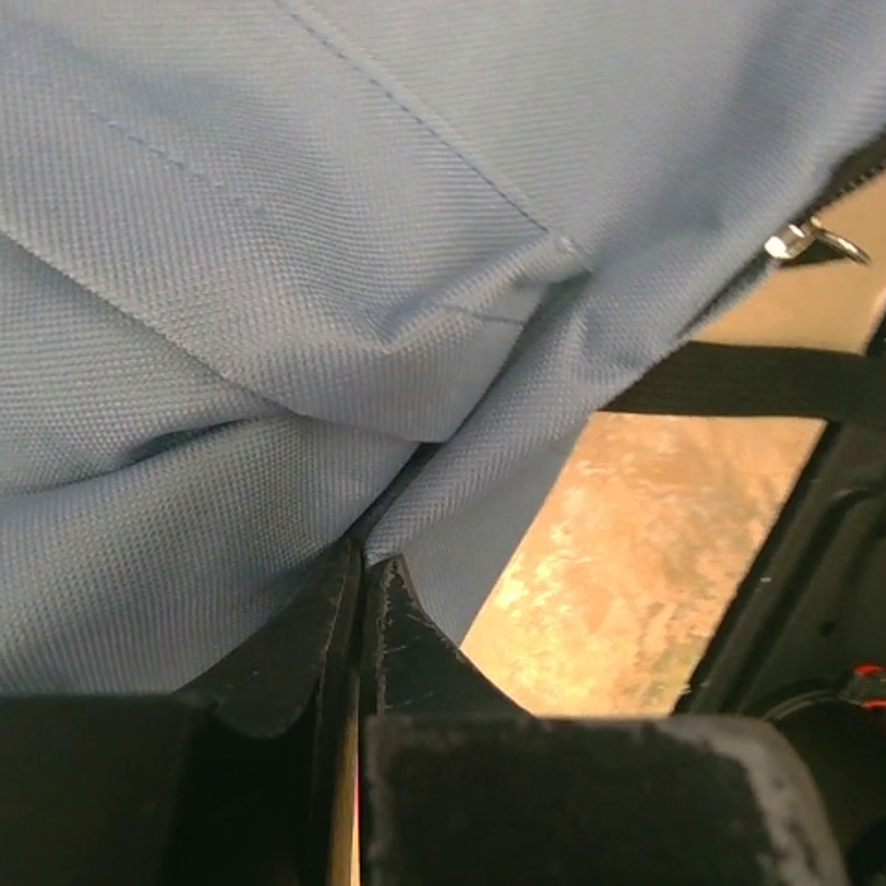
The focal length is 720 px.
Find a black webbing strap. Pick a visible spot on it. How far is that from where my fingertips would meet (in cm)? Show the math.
Where the fingertips would meet: pixel (368, 568), depth ~ 14.8 cm
Black webbing strap: pixel (706, 379), depth ~ 24.5 cm
Ahead = object depth - fingertip depth = 24.5 - 14.8 = 9.7 cm
Right of the fingertips ~ 11.0 cm
Down from the fingertips ~ -4.8 cm
Total distance = sqrt(ahead**2 + right**2 + down**2) = sqrt(9.7**2 + 11.0**2 + (-4.8)**2) = 15.4 cm
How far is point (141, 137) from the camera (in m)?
0.115
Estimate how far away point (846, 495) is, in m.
0.257
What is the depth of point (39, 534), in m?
0.115
